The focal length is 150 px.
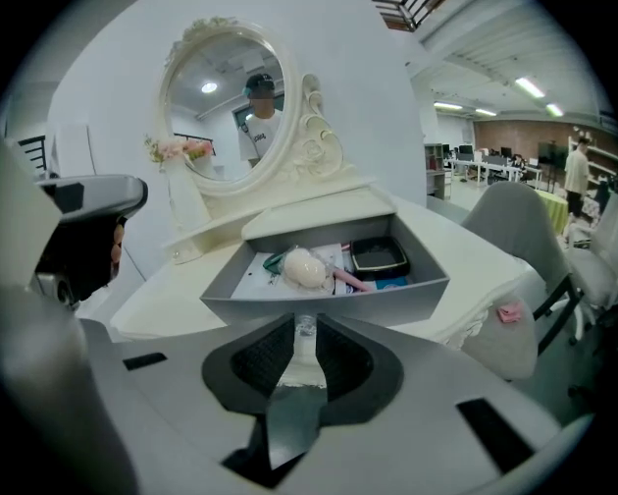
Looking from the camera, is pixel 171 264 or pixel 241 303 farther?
pixel 171 264

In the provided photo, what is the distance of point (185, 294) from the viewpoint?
0.27 m

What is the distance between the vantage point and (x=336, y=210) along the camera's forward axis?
0.734ft

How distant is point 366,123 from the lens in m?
0.35

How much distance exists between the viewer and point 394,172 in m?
0.42

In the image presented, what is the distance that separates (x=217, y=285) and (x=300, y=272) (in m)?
0.11

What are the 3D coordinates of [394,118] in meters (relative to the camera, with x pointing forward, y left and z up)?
(0.338, -0.274, 0.410)

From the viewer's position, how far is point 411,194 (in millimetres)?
461

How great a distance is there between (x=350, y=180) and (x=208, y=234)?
0.49 m

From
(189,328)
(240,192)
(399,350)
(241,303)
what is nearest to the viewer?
(399,350)

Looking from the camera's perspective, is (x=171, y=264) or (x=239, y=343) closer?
(x=239, y=343)

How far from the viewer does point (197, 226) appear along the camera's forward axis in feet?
1.30

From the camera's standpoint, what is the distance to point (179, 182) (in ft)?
1.13

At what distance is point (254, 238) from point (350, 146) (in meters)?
0.39

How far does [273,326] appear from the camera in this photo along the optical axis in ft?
0.28

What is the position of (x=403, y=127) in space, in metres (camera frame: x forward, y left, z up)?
(0.351, -0.310, 0.391)

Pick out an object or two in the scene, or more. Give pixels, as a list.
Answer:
- clear drawer knob [304,327]
- dark compact [378,255]
- pale round puff [300,268]

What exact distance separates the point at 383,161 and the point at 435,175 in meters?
3.51
